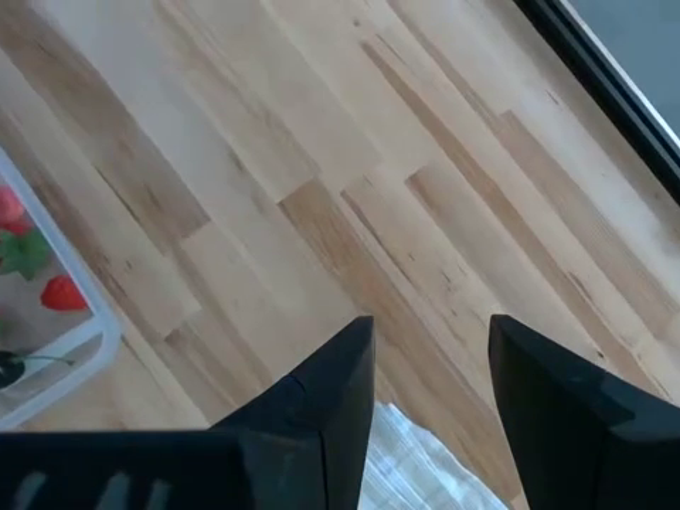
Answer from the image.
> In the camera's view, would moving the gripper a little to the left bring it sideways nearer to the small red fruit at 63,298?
yes
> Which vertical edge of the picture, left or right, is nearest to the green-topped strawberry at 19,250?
left
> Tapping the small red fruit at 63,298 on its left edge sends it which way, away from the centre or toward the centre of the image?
toward the centre
